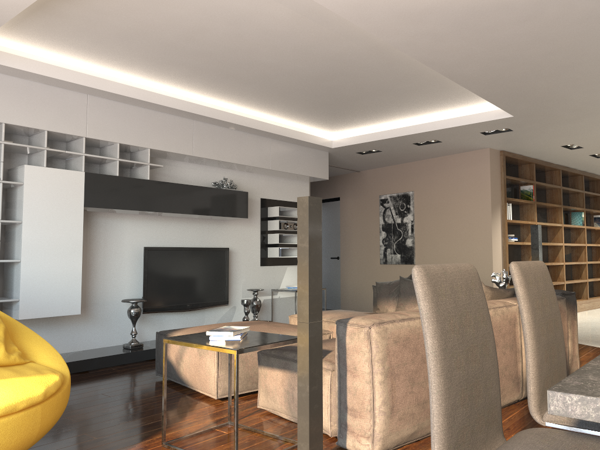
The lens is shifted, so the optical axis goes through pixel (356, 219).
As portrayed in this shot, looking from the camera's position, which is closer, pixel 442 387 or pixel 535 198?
pixel 442 387

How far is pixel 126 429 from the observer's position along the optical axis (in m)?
2.99

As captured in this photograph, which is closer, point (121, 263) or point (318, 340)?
point (318, 340)

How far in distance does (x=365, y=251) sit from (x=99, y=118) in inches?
201

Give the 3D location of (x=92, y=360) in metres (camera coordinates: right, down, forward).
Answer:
(-2.33, 1.24, 4.56)

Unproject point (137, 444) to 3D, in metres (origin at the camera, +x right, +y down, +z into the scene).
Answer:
(-1.17, 1.20, 2.75)

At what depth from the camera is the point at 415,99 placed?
5602 mm

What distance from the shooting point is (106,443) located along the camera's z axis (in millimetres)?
2768

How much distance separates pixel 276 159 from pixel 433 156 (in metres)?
2.53

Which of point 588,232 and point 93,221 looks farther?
point 588,232

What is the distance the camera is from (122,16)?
363cm

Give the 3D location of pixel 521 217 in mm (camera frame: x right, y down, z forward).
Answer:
(2621, -35, 8184)

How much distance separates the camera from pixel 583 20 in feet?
10.9

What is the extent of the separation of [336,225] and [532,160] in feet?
12.0

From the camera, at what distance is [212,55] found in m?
4.35

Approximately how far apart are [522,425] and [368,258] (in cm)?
599

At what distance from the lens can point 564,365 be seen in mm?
2094

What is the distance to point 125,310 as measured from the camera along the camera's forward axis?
5.32 metres

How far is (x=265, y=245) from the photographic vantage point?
6885mm

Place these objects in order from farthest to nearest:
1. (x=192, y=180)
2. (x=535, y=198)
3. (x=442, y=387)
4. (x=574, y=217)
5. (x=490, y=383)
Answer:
(x=574, y=217), (x=535, y=198), (x=192, y=180), (x=490, y=383), (x=442, y=387)

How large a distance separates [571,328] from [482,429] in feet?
9.69

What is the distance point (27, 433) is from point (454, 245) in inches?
240

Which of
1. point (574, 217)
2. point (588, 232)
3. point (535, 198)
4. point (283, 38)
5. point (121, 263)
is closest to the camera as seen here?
point (283, 38)
